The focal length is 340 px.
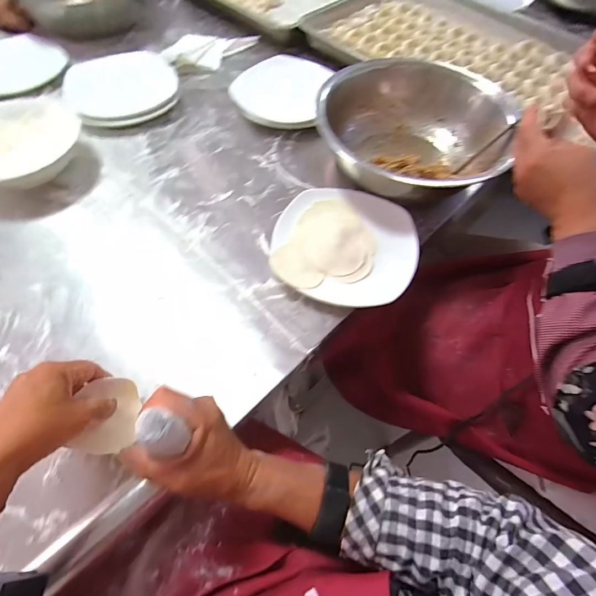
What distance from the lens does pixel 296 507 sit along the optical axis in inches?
10.75

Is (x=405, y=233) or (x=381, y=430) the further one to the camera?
(x=381, y=430)

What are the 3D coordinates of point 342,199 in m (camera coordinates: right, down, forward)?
(0.063, -0.138, 0.477)

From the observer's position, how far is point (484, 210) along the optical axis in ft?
2.12

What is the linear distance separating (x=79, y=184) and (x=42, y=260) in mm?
138

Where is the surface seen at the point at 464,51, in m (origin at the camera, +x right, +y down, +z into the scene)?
(0.336, -0.499, 0.689)

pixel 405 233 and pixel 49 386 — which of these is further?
pixel 405 233

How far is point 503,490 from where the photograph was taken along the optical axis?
0.48 metres

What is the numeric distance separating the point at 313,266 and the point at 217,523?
298 millimetres

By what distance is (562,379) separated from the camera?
0.31m

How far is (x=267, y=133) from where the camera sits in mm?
576

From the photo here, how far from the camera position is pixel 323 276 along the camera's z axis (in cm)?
41.9

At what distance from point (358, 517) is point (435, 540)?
0.06 metres

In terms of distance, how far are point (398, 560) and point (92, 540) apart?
245 millimetres

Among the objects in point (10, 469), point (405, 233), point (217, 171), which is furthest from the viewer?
point (217, 171)

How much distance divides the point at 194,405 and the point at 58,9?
0.88 meters

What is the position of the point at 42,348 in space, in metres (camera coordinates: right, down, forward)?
(-0.283, 0.056, 0.377)

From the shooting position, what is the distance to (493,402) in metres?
0.45

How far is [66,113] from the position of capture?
0.53 meters

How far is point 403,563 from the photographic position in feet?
0.86

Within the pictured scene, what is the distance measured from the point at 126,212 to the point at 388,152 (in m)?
0.42

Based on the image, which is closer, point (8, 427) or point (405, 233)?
point (8, 427)

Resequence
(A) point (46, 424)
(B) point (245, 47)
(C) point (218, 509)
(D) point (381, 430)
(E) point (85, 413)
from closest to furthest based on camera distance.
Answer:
(A) point (46, 424) < (E) point (85, 413) < (C) point (218, 509) < (B) point (245, 47) < (D) point (381, 430)
